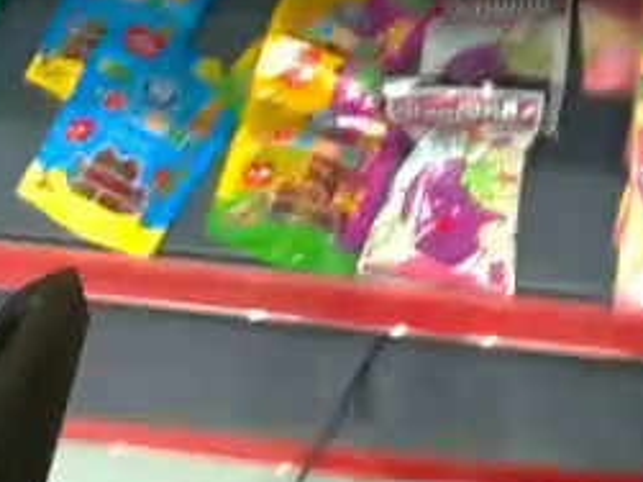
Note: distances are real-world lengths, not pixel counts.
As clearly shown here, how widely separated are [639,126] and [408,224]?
0.167m

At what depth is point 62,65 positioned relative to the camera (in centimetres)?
63.3

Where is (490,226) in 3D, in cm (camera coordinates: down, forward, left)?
(-0.8, 56.4, -11.3)

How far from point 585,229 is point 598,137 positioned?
71 mm

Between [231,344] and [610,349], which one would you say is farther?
[231,344]

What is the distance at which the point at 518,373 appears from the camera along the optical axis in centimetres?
92.7

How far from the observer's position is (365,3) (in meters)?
0.652

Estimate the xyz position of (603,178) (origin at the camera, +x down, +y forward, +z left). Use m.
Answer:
(-0.042, 0.595, -0.199)

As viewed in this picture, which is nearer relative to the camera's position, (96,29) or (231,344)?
(96,29)

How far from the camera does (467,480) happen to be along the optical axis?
3.072ft

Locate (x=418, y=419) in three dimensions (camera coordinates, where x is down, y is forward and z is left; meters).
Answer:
(0.198, 0.911, -0.108)

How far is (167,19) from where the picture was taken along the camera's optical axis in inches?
25.45

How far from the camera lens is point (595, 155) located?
1.974 feet

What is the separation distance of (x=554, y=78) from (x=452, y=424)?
1.424 ft

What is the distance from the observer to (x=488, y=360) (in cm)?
93.6

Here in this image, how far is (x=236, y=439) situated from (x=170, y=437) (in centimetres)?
8.1

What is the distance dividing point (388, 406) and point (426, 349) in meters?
0.078

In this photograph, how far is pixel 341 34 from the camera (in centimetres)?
63.7

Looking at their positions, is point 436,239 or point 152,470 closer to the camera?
point 436,239

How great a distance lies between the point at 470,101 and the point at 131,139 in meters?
0.234

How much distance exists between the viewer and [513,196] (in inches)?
22.23
